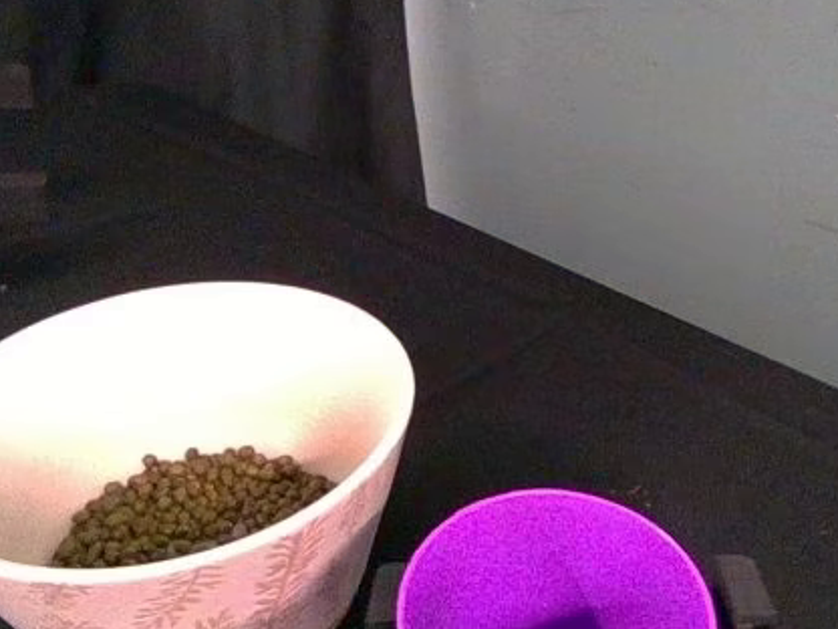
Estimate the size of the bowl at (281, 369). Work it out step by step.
Real size ≈ 13.0 cm
Opposite edges: (17, 627), (342, 302)
Apparent size = sqrt((342 - 17)^2 + (627 - 302)^2) = 460 px
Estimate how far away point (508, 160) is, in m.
0.886
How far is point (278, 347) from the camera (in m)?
0.282
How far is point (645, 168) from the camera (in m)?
0.764
